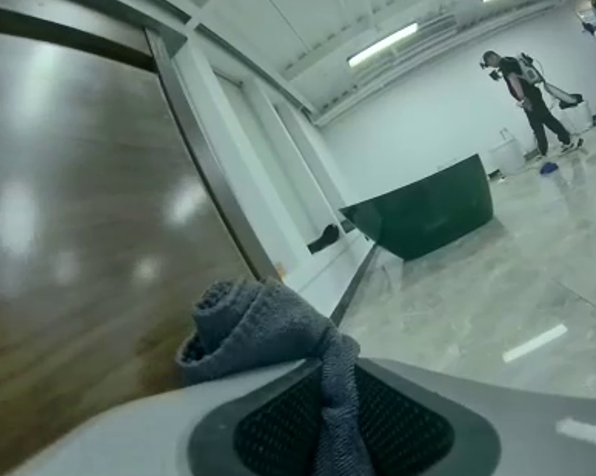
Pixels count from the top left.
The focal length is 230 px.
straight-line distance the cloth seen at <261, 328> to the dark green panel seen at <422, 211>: 173.2 cm
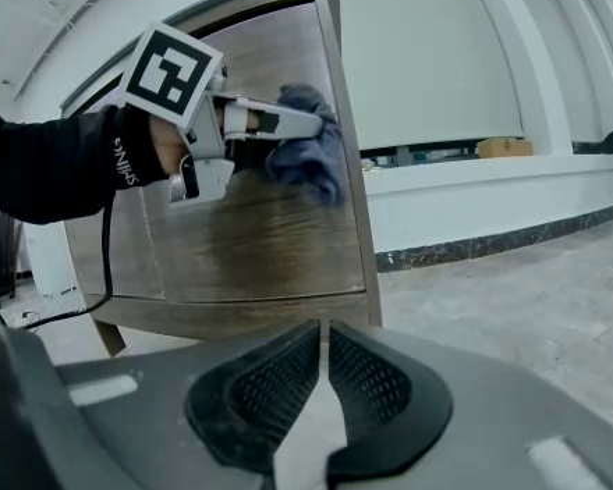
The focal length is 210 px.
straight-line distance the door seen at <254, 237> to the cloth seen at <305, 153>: 14.9 cm
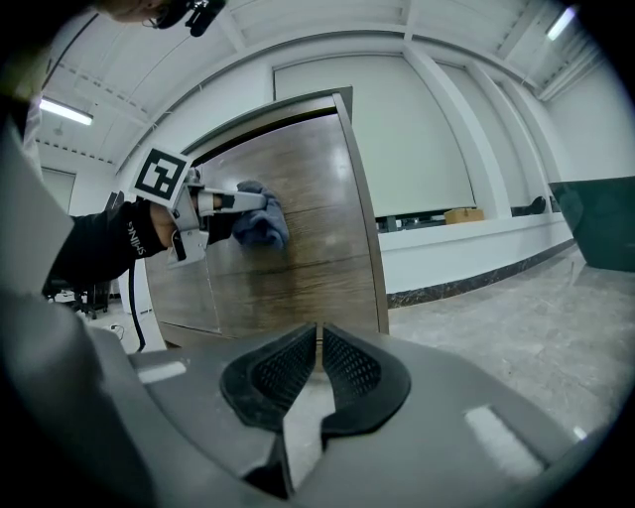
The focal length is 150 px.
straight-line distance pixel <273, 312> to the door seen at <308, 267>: 11.8 cm
